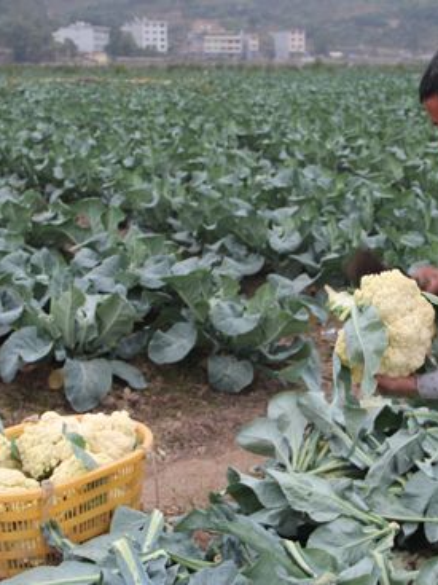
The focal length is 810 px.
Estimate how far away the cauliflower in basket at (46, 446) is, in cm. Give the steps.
Endpoints: (46, 412), (46, 479)
Actual size ≈ 24.7 cm
Apparent size = 479 - 412 = 67 px
Distance from the camera = focal length · actual size / apparent size = 810 · 24.7 / 67 = 298.6 cm
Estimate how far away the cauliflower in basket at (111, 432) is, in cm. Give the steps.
Endpoints: (76, 430), (137, 430)
Actual size ≈ 23.5 cm
Apparent size = 137 - 76 = 61 px
Distance from the camera = focal length · actual size / apparent size = 810 · 23.5 / 61 = 312.0 cm
